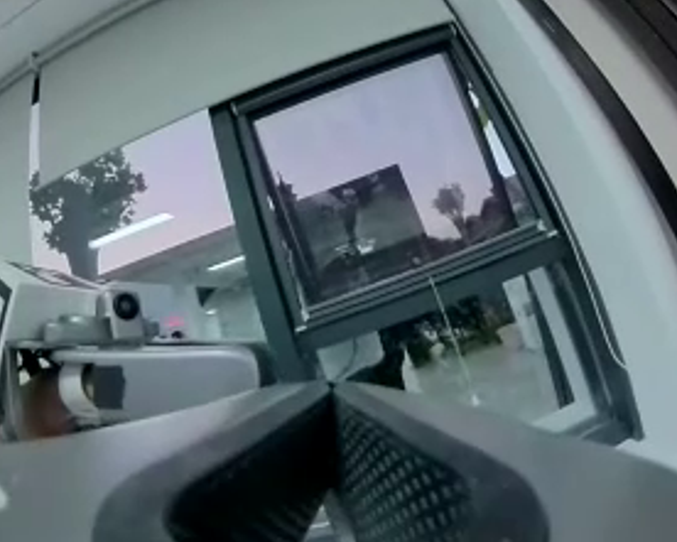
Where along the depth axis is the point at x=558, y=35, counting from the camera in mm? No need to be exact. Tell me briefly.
About 746 mm.
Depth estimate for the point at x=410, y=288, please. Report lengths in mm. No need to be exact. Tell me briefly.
About 1097 mm.
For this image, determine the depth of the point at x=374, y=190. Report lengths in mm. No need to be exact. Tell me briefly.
It's 1170 mm away.
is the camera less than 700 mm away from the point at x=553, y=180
No.
